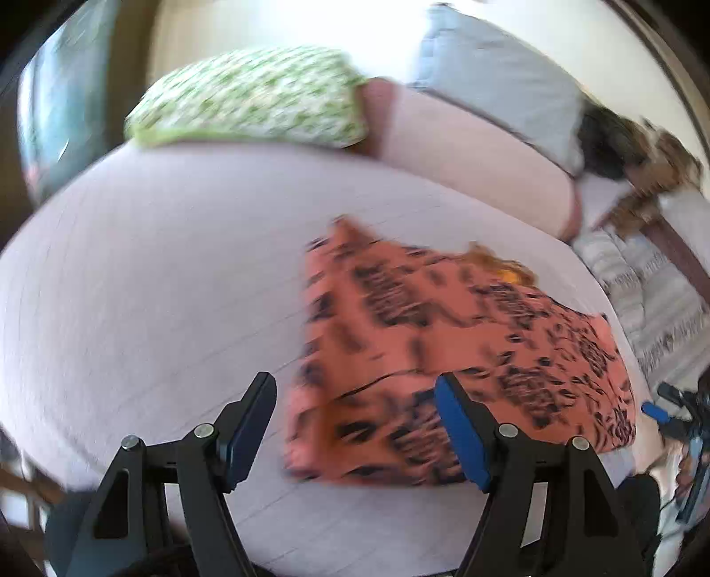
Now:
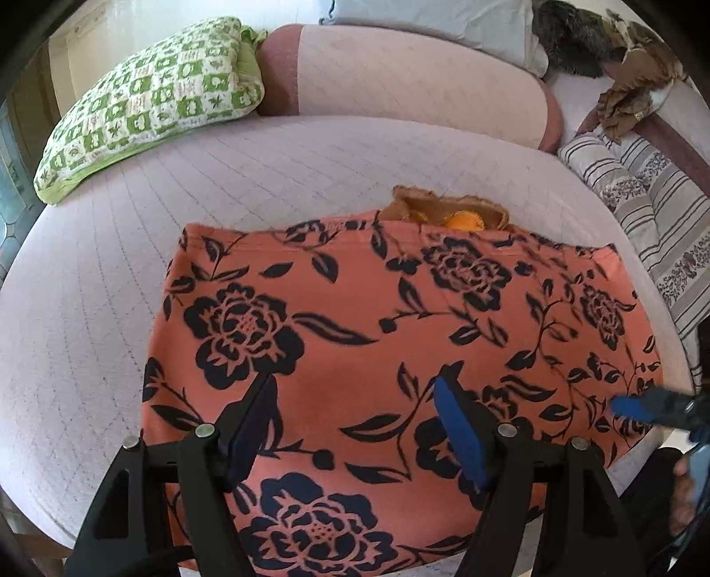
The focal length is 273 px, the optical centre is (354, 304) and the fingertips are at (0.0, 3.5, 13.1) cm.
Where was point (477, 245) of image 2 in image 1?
[515, 292]
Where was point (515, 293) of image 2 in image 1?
[538, 325]
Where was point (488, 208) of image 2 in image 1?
[523, 272]
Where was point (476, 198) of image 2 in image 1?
[516, 264]
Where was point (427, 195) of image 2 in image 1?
[489, 252]
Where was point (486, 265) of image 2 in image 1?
[521, 305]
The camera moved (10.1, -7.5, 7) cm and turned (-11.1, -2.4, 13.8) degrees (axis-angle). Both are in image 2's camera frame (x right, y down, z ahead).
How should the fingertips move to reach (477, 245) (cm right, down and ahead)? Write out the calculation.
Match in image 1: (515, 292)
Lens distortion: too large to triangulate
Depth ≈ 22.9 cm
Right of the camera ≈ 11.2 cm
Down from the camera ≈ -5.4 cm
Offset = (right, down, depth) - fingertips = (11.2, -5.4, 22.9) - (0.0, 3.5, 13.1) = (11.2, -8.9, 9.8) cm
Would the fingertips close on that exact spot? no
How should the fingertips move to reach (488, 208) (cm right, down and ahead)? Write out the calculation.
Match in image 1: (523, 272)
Lens distortion: too large to triangulate
Depth ≈ 26.0 cm
Right of the camera ≈ 14.7 cm
Down from the camera ≈ -10.4 cm
Offset = (right, down, depth) - fingertips = (14.7, -10.4, 26.0) - (0.0, 3.5, 13.1) = (14.7, -13.9, 12.9) cm
Would the fingertips close on that exact spot? no
